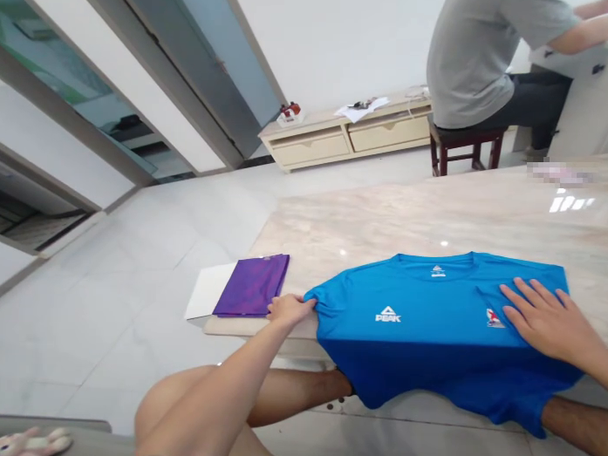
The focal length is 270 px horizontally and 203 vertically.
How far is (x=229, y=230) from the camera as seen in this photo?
2.006 metres

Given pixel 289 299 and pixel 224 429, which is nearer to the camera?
pixel 224 429

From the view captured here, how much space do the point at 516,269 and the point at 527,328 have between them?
0.166m

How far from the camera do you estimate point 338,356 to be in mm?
557

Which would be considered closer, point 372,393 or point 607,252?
point 607,252

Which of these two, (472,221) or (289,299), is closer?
(289,299)

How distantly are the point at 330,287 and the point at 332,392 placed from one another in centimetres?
31.4

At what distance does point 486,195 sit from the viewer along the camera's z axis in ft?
2.484

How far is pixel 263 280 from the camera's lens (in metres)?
0.740

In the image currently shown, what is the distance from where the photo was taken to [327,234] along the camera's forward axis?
828 millimetres

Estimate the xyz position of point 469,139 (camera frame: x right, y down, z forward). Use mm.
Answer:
(730, -513, 1160)

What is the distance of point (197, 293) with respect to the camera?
1280 millimetres

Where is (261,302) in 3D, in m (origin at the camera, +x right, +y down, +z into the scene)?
(-0.105, 0.248, 0.676)

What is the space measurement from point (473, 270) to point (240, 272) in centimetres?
61.0

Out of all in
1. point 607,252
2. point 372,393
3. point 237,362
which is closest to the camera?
point 237,362

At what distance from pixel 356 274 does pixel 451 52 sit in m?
1.006

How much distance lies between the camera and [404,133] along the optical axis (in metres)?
1.838

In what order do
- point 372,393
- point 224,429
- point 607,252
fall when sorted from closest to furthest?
point 224,429, point 607,252, point 372,393

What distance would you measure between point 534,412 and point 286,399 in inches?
19.09

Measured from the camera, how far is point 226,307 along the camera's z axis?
694 millimetres

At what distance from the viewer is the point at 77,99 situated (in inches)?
242.18

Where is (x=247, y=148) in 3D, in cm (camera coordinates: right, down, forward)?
(-59.8, -114.3, 318.8)

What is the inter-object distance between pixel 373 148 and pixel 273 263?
1659mm
